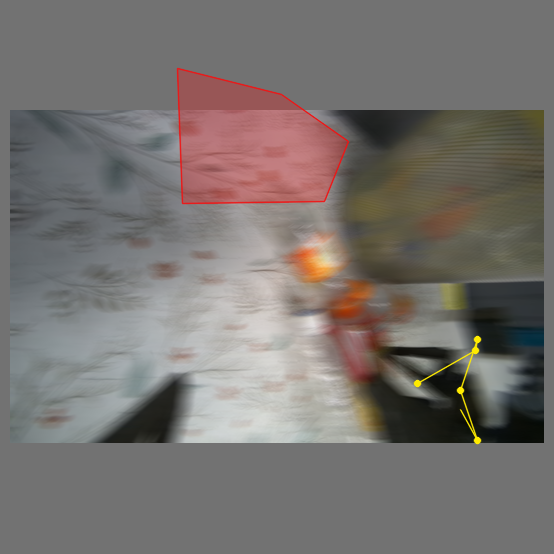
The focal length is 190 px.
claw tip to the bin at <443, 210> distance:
24.4 centimetres
